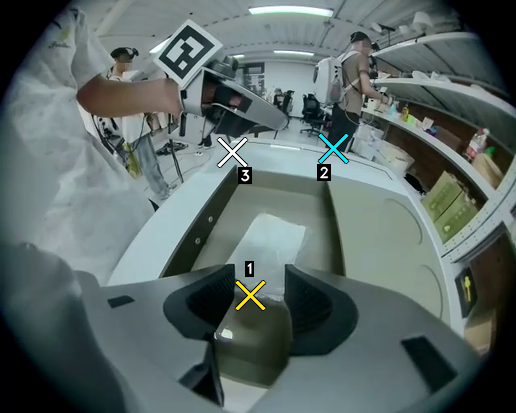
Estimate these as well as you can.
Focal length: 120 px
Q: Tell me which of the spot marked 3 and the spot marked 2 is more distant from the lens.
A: spot marked 2
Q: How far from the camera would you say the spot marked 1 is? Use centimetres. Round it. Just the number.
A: 10
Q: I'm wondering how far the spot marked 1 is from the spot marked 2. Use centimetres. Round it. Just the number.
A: 149
